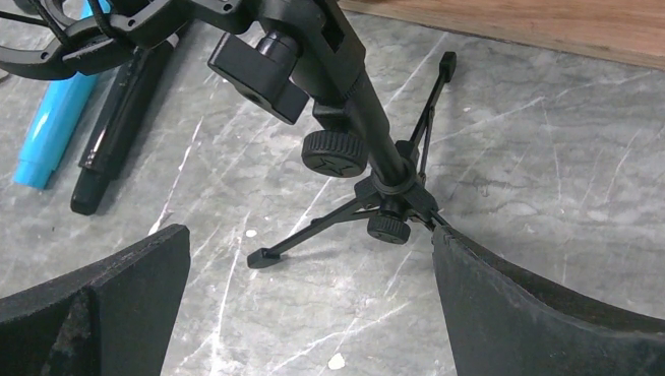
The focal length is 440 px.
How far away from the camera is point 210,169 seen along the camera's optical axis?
34.8 centimetres

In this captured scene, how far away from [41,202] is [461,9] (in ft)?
1.298

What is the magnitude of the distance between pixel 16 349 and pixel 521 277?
3.75 inches

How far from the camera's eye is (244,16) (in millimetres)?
118

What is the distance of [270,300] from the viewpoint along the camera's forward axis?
294 mm

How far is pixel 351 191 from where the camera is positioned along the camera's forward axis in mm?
301

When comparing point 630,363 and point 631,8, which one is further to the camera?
point 631,8

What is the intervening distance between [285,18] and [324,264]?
204mm

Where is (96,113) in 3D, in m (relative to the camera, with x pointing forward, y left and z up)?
(0.416, 0.227, 0.072)

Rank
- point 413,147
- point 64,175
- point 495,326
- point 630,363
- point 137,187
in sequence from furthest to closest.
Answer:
point 64,175 > point 137,187 > point 413,147 > point 495,326 > point 630,363

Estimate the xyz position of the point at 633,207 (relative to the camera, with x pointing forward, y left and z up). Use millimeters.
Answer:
(243, -165, -11)

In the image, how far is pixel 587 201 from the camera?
252 millimetres

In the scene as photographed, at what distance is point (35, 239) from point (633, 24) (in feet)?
1.592

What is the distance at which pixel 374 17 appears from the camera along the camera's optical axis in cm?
34.5

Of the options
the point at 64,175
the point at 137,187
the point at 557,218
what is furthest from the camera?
the point at 64,175

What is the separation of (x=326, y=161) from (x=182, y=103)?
281 mm

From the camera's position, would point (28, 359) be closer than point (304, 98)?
Yes

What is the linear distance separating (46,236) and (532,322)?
1.375 ft

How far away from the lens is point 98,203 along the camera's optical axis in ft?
1.213

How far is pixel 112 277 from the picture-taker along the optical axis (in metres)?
0.097

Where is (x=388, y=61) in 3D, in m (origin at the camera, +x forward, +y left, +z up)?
(0.327, -0.042, 0.094)

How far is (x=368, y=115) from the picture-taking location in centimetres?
15.2

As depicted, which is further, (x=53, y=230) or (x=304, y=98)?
(x=53, y=230)
